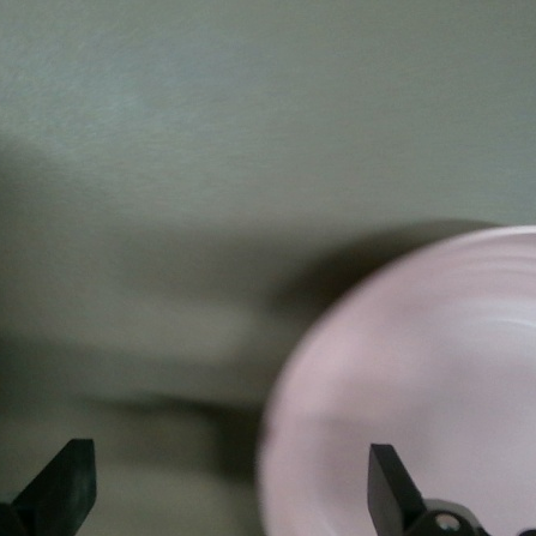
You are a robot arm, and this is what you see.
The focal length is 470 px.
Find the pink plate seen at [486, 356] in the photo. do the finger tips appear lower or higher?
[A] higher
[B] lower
B
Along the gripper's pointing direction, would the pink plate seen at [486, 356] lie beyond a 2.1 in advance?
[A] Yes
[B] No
B
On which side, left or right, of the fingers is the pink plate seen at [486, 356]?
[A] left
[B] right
B
